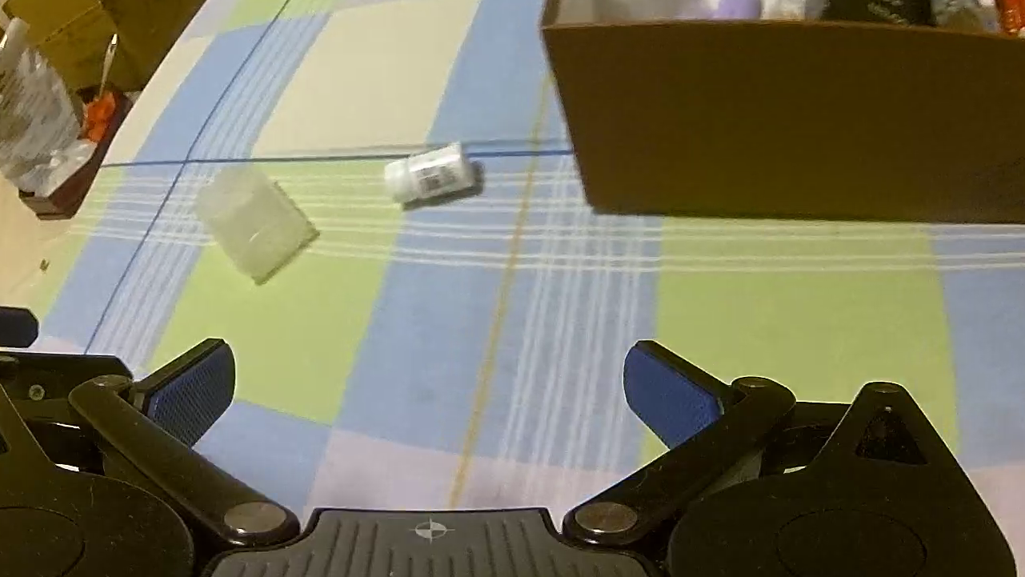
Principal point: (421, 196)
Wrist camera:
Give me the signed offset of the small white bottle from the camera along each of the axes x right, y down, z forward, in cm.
(0.3, -1.6, 33.5)
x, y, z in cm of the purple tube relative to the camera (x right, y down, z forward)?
(18.4, -12.0, 30.9)
